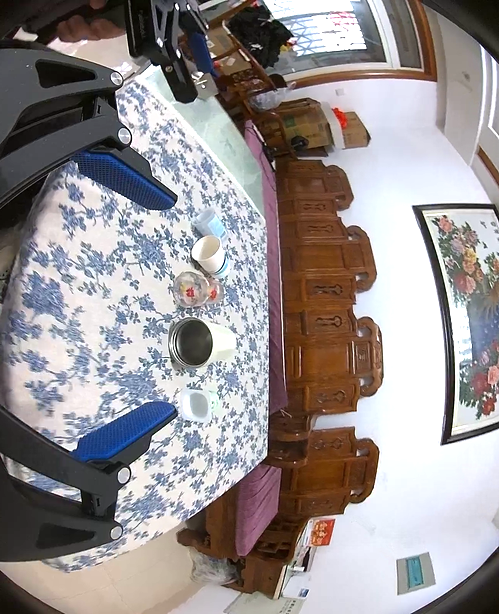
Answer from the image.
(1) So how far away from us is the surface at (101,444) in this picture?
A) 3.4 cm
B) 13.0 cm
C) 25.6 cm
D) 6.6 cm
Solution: D
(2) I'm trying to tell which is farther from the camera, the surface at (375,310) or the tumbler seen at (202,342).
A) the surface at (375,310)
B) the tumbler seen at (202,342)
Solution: A
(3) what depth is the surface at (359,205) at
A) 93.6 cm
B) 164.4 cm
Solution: B
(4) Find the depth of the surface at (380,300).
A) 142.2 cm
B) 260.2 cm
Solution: A
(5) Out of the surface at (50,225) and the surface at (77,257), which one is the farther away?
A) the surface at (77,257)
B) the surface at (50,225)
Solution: A
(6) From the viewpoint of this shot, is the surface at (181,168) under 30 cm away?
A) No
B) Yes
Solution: A
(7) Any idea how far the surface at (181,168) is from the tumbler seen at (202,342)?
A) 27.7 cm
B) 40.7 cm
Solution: B
